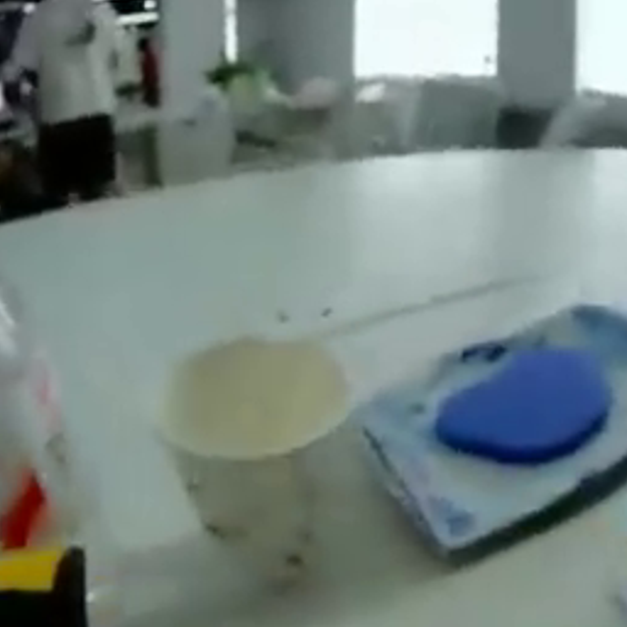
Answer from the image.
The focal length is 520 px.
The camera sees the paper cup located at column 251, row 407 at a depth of 16.8 cm.
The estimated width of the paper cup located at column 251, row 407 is 4.9 cm.
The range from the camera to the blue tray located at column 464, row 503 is 21.2 cm.
